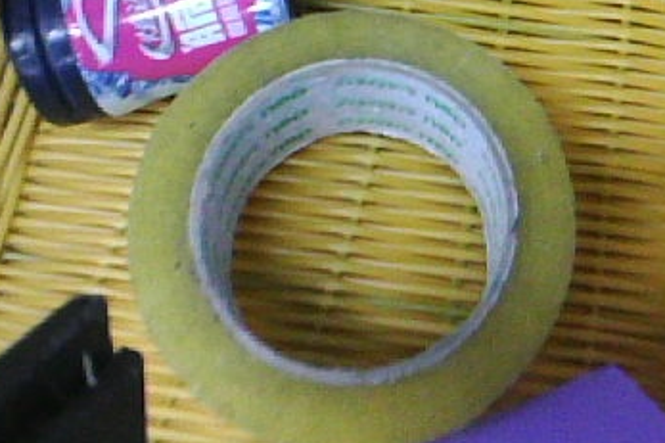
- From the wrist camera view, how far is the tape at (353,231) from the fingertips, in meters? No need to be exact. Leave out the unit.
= 0.17
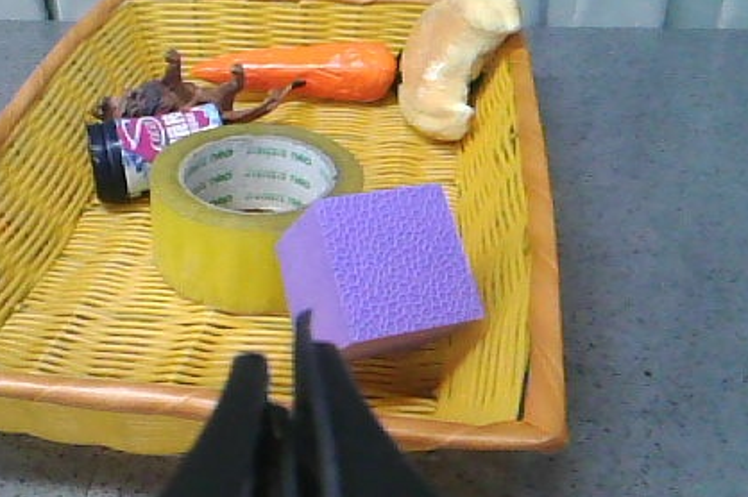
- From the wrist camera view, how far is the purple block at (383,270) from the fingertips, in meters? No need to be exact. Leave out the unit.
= 0.24
